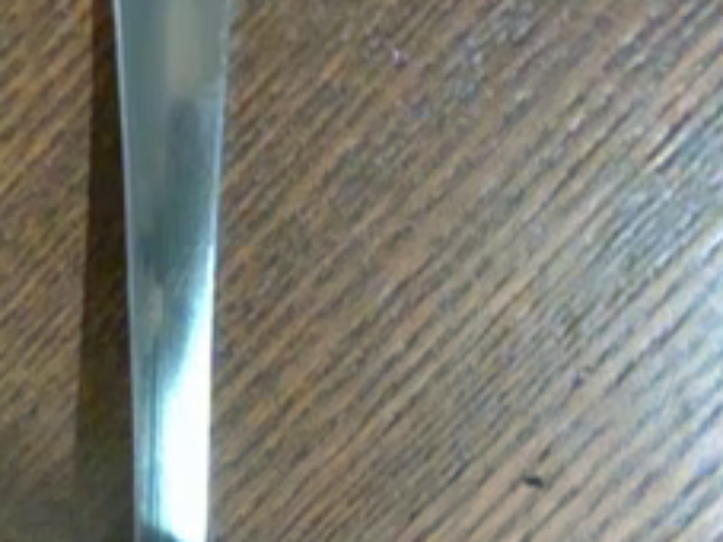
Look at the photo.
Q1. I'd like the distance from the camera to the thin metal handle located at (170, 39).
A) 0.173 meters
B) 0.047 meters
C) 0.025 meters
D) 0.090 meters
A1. D)

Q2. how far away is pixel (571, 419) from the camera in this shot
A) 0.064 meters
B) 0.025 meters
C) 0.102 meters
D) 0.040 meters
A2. C)

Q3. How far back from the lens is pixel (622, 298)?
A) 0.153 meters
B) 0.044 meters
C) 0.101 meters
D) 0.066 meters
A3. C)

